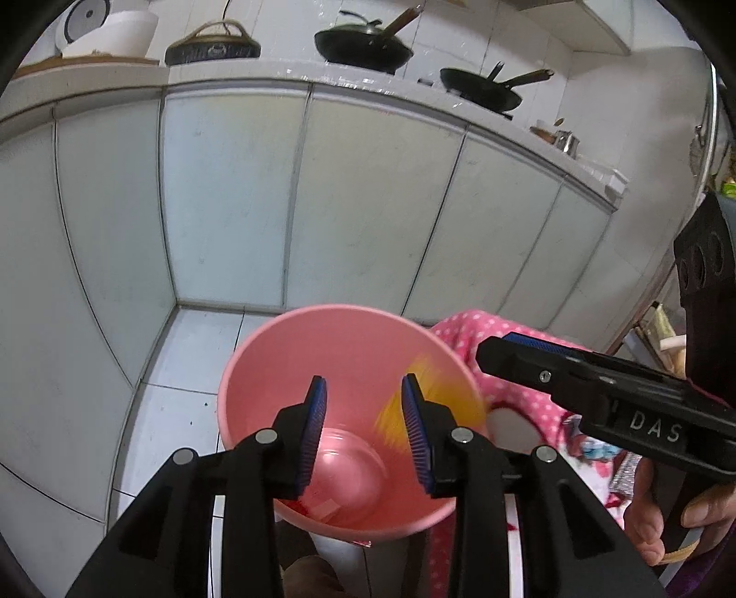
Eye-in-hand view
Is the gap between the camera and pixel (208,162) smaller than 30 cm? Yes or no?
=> no
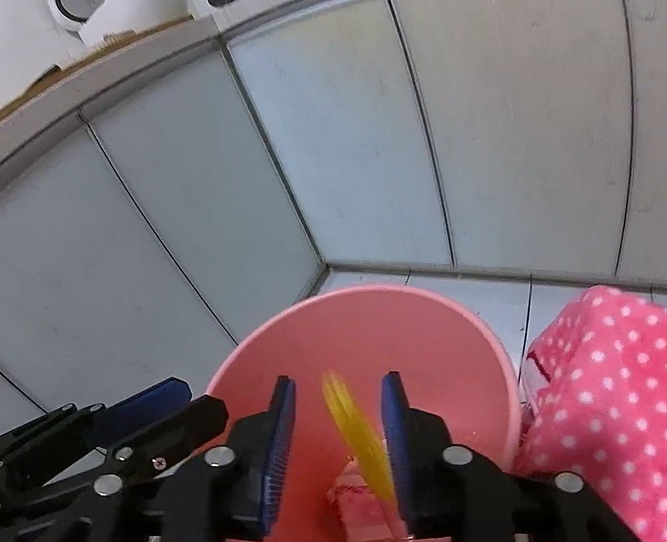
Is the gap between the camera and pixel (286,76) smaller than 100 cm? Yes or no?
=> yes
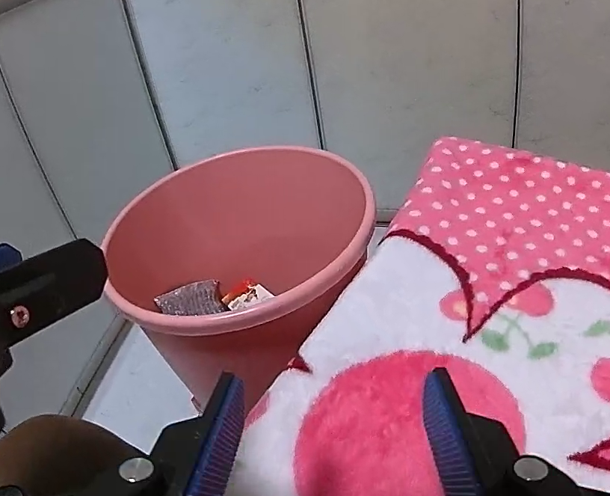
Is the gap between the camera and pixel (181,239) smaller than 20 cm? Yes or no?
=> no
